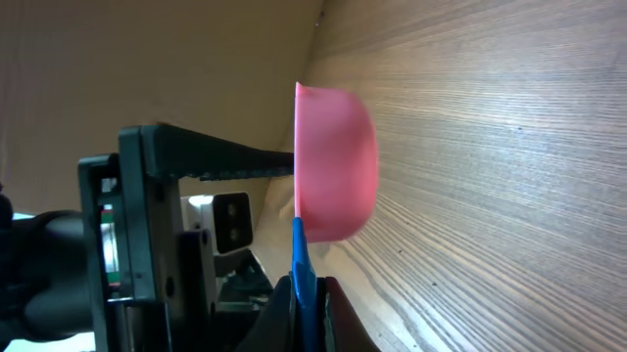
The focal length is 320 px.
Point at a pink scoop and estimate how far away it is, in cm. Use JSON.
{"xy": [336, 151], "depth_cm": 12.4}
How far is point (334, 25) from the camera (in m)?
0.70
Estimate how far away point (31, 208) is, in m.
0.64
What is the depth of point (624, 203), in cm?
23.5
